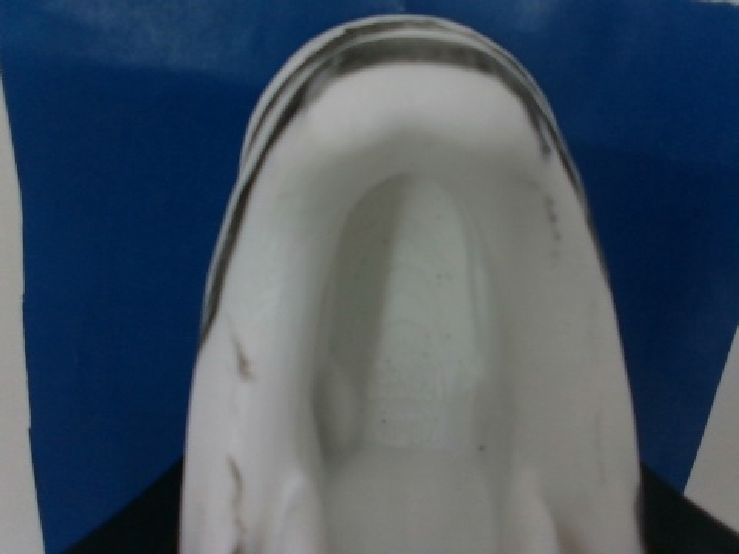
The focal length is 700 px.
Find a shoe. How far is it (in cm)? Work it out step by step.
Pixel: (410, 428)
Edge pixels: (208, 284), (607, 284)
Size in pixels = 607 - 208 = 399 px
Physical size ≈ 7.0 cm
Distance from the camera = focal length * physical size / size in pixels = 700 * 7.0 / 399 = 12.3 cm
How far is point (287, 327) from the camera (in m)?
0.12
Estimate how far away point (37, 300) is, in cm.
13.9
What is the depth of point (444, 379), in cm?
12.6
